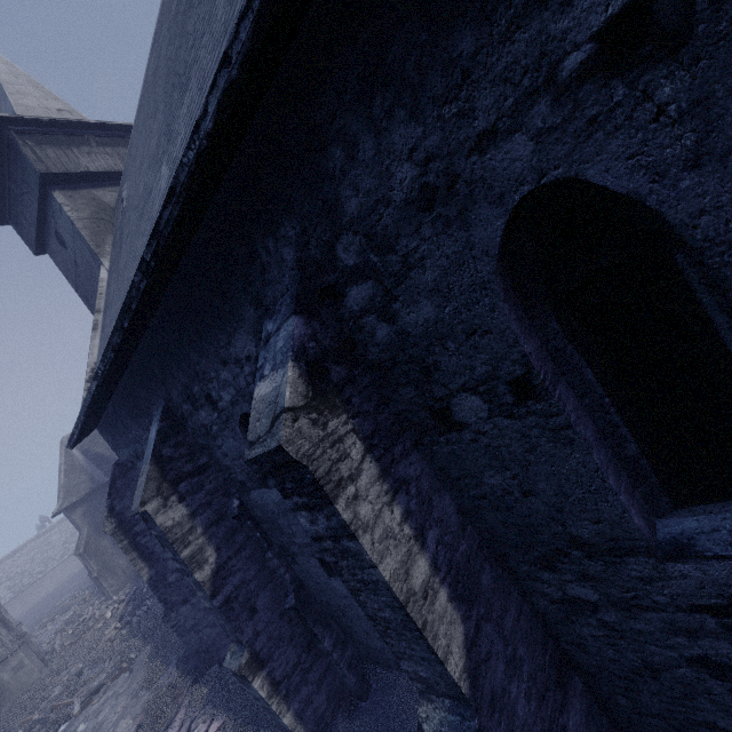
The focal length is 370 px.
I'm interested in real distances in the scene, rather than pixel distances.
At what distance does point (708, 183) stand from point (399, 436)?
2.67 m

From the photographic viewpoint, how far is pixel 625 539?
9.14 feet

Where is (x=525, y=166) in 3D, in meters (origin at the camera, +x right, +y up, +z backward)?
(0.91, 1.13, -2.08)

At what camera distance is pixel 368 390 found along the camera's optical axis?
136 inches

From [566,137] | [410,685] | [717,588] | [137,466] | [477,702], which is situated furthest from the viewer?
[137,466]

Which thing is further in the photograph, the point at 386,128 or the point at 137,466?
the point at 137,466

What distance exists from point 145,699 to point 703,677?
14.4 meters

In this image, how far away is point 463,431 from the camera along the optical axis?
3150 millimetres

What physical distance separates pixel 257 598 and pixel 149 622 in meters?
14.3

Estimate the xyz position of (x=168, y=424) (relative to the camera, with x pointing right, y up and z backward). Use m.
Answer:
(-3.34, -1.00, -6.20)

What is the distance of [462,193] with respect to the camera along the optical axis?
2316mm

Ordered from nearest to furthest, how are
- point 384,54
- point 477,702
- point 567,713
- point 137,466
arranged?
point 384,54, point 477,702, point 567,713, point 137,466

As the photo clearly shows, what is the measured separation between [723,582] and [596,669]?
1.82m

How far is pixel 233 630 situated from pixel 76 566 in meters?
77.2

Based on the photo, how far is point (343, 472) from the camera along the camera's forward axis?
2.93 meters

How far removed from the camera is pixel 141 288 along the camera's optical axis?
4.00m

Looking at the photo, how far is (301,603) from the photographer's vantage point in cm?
636

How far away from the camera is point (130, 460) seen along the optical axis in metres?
9.07

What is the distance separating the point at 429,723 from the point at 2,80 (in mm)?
19100

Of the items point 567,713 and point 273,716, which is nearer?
point 567,713

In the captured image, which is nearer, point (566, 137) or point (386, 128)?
point (566, 137)

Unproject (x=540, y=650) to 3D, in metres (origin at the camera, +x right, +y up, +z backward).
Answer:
(1.71, -2.78, -3.59)

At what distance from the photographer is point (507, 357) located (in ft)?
8.66
